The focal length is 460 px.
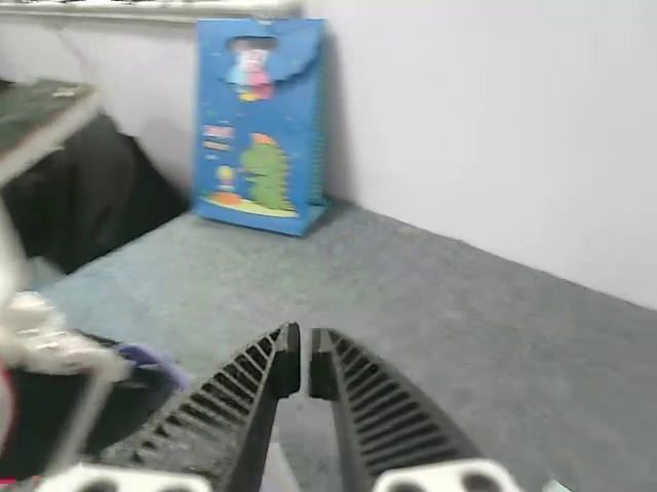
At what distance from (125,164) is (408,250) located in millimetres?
507

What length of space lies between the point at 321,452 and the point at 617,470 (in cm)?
21.1

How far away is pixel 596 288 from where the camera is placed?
18.83 inches

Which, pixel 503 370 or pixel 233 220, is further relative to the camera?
pixel 233 220

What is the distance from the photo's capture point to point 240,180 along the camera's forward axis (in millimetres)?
630

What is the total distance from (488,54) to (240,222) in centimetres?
36.9

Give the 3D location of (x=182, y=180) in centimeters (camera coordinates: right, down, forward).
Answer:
(-27.5, -12.0, 91.2)

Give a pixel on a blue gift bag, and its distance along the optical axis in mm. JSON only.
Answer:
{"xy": [262, 127], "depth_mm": 594}

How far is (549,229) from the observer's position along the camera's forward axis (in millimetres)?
483

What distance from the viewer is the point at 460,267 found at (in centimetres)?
51.0

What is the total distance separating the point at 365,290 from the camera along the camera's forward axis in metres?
0.504

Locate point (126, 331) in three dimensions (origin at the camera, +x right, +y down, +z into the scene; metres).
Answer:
(-0.215, 0.098, 0.514)

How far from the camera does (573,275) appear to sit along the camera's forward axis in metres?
0.489

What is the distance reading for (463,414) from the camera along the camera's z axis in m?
0.374

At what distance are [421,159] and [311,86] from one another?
154 mm

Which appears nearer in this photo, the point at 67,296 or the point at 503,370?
the point at 503,370

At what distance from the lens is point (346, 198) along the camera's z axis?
0.656m

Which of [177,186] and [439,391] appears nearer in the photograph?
[439,391]
